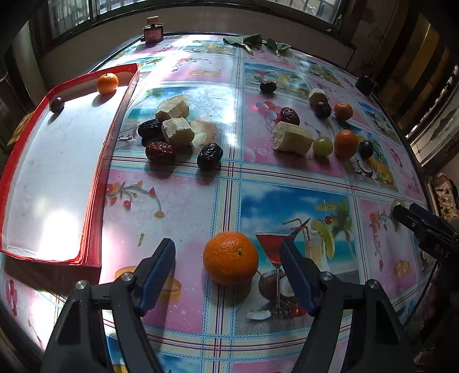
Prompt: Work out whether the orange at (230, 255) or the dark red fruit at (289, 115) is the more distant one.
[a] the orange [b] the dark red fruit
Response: [b]

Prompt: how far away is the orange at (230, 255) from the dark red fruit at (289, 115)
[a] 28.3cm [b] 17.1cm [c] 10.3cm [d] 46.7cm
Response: [b]

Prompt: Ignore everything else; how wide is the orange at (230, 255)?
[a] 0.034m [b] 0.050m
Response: [a]

